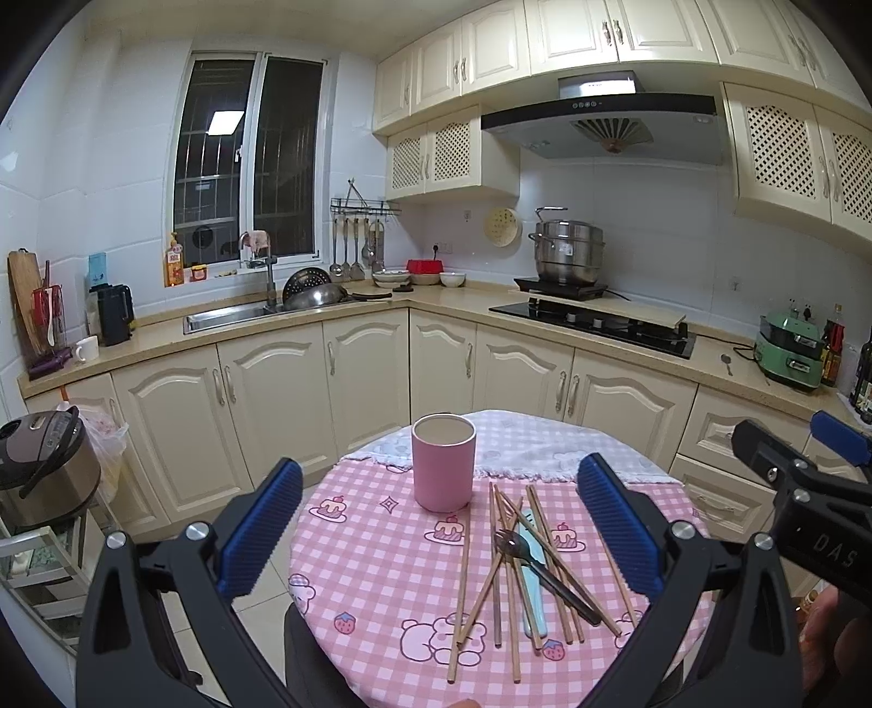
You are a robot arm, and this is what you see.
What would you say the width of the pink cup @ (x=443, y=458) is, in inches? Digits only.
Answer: 3.0
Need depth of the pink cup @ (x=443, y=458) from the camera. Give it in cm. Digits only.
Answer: 38.5
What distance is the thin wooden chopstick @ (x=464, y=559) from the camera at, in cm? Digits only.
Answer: 33.4
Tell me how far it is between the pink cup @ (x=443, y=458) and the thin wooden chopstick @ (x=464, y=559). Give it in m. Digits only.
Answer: 0.123
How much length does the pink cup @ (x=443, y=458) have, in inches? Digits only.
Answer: 5.3
